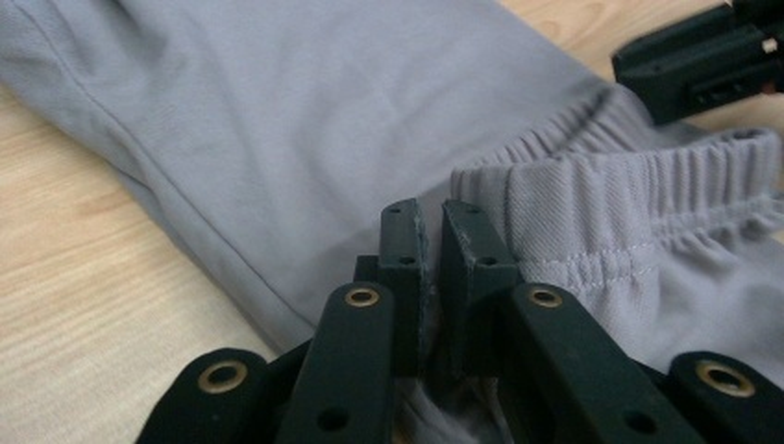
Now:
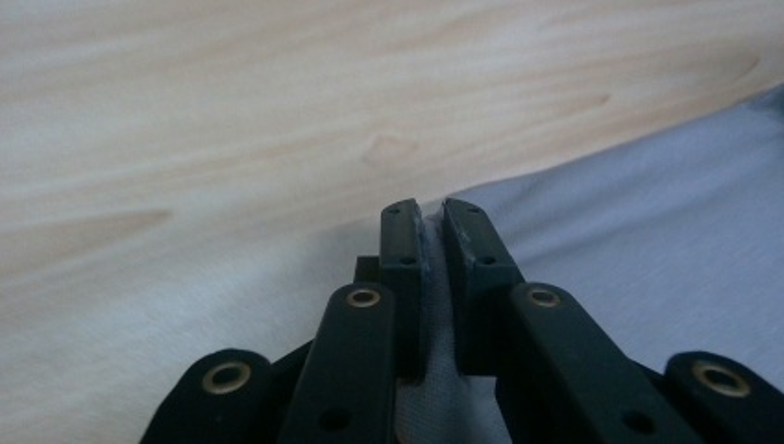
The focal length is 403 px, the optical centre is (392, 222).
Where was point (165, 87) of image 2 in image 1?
out of view
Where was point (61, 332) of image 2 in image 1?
out of view
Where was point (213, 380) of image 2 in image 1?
on the gripper
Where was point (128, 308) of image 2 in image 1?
out of view
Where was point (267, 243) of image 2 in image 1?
[21, 158]
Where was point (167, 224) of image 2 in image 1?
out of view
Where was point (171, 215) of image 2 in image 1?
out of view
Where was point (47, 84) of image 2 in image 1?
out of view
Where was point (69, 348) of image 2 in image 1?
out of view
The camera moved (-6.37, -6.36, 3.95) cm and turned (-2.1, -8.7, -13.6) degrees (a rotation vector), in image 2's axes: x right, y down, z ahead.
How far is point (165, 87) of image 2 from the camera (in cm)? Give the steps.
Match in image 1: out of view, so can't triangulate
Depth by eye ≈ 14.7 cm
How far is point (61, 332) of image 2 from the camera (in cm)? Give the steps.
Match in image 1: out of view, so can't triangulate
Depth by eye ≈ 10.4 cm
